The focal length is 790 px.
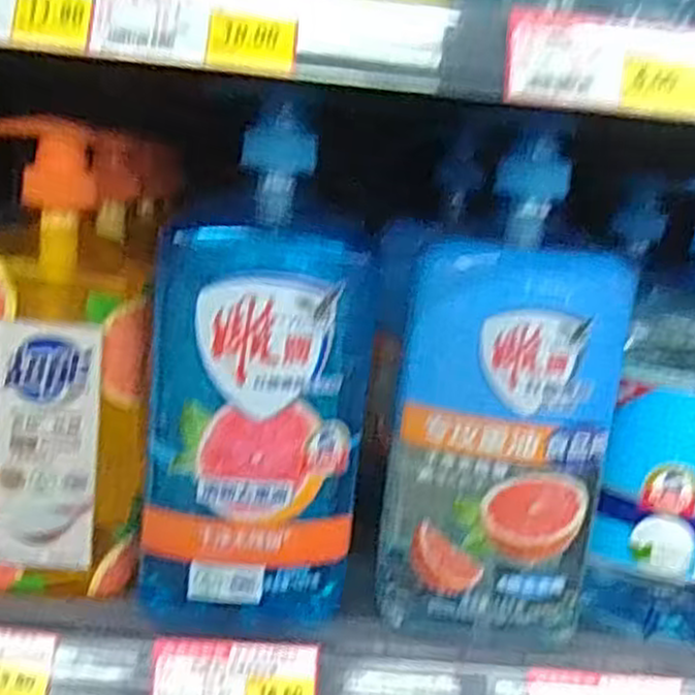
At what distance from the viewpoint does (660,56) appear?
1.044 ft

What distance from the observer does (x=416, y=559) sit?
395mm

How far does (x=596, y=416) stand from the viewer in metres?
0.378

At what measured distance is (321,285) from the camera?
0.361 meters

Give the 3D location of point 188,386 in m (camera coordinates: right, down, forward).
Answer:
(-0.073, 0.018, 0.366)

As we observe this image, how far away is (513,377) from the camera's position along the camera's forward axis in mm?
368

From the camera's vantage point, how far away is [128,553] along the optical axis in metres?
0.413

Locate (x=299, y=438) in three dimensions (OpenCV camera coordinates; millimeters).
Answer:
(-22, 43, 373)

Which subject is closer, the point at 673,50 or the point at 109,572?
the point at 673,50

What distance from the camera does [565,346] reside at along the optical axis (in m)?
0.365

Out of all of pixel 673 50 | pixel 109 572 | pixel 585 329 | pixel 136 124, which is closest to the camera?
pixel 673 50

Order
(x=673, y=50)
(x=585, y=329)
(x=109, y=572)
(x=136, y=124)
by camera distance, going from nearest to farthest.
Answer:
(x=673, y=50) → (x=585, y=329) → (x=109, y=572) → (x=136, y=124)

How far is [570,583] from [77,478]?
253mm

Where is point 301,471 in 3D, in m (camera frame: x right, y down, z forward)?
(-0.022, 0.059, 0.377)

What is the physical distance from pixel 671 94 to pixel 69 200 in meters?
0.281

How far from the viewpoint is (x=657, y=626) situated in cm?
44.2

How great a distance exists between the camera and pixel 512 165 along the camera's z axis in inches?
15.40

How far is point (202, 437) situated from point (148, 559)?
3.08 inches

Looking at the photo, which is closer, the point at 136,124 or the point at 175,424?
the point at 175,424

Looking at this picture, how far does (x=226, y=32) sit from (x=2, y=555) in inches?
10.76

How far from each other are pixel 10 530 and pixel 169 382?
0.115 metres

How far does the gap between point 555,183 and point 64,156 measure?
241mm

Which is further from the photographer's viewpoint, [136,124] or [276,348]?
[136,124]
